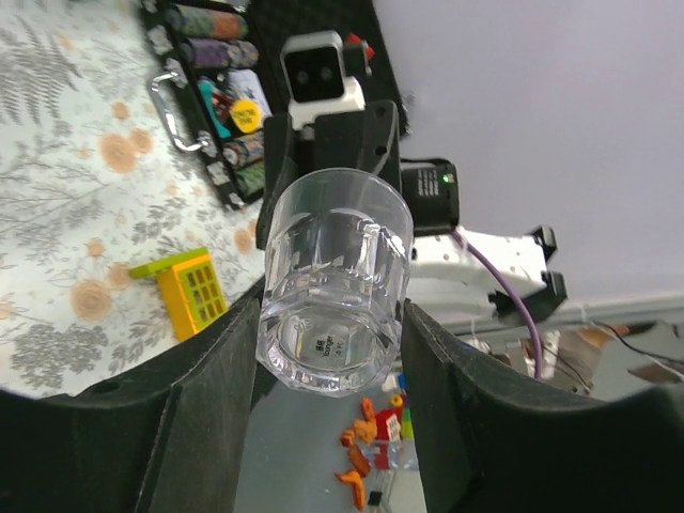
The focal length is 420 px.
Query: Distance of the spot at x=227, y=60 from camera < 30cm? True or false?
Result: false
Query: Compute the depth of the spot at x=500, y=220 in camera coordinates.
Result: about 78.0cm
Query: Estimate depth: the spot at x=81, y=18.
Result: about 46.2cm
Query: Depth reading at the spot at x=413, y=258?
Result: about 43.9cm
Query: Depth of the spot at x=158, y=188 from the viewer?
Result: about 51.5cm
